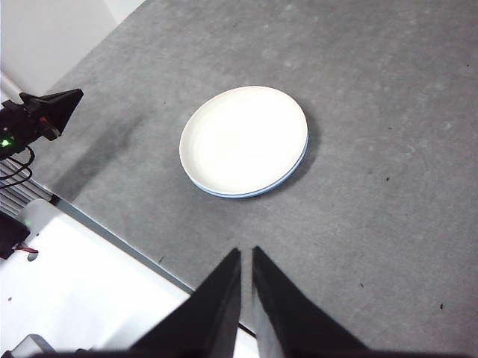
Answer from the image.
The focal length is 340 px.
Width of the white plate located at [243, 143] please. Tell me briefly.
19.8cm, roughly.
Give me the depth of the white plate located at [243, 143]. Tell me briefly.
The depth is 53.5cm.
